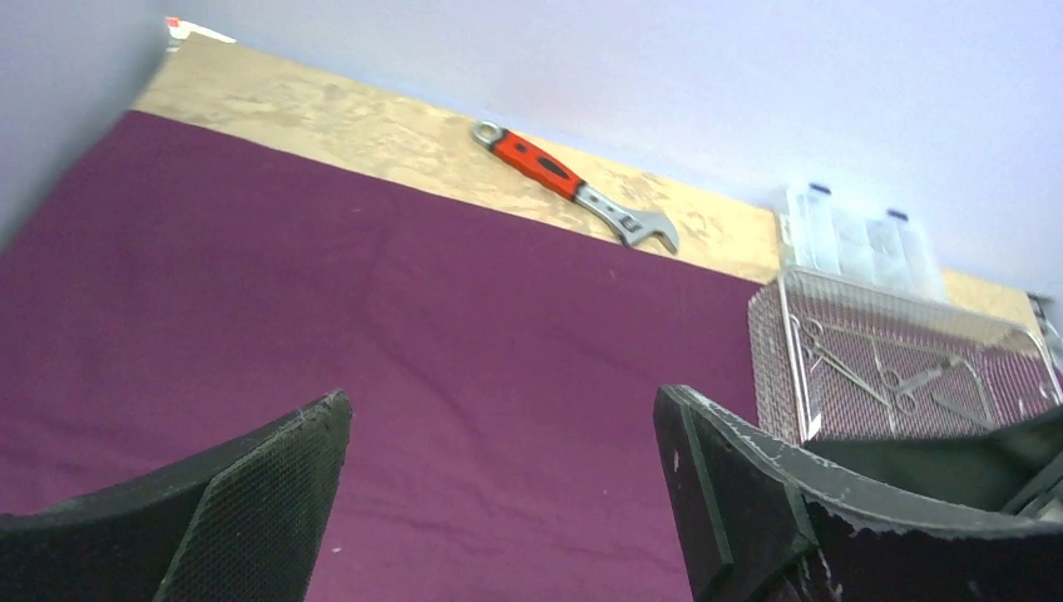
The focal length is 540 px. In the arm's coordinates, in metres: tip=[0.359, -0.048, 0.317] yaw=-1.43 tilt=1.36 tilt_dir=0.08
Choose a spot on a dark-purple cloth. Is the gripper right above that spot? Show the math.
Dark-purple cloth: at (233, 279)
Where the gripper would land: (414, 528)
Offset right in the image ≈ -0.167 m
Offset up in the image ≈ 0.182 m
Image right, in the arm's axes = (cos(yaw), sin(yaw)) = (cos(-1.43), sin(-1.43)) = (0.140, -0.990)
Image up, in the arm's axes = (-sin(yaw), cos(yaw)) = (0.990, 0.140)
Move = offset right × image right + offset up × image up = -0.167 × (0.140, -0.990) + 0.182 × (0.990, 0.140) = (0.157, 0.191) m
New position = tip + move = (0.359, -0.048) + (0.157, 0.191) = (0.516, 0.143) m
Distance to move = √(0.157² + 0.191²) = 0.247 m
Lined up (within 0.02 m)? 0.247 ≥ 0.02, so no
